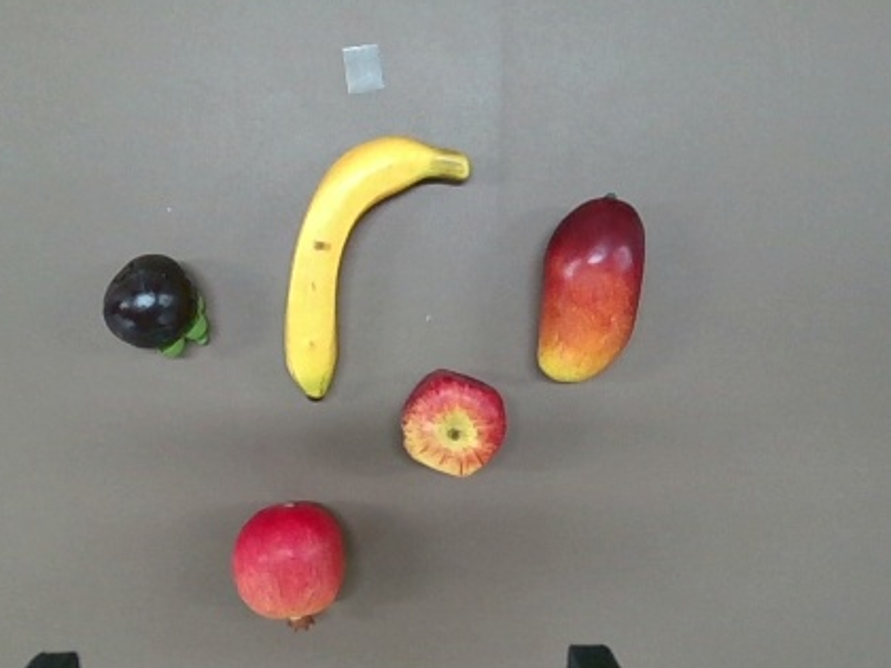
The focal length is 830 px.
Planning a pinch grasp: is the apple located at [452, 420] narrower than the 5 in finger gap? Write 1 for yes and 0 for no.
1
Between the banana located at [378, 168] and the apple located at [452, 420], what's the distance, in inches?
About 6.6 in.
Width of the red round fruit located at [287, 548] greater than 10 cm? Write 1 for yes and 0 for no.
0
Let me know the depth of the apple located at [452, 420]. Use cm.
52.0 cm or so.
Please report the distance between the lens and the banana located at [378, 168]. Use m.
About 0.525 m.
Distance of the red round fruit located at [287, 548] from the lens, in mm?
I'd say 539 mm.
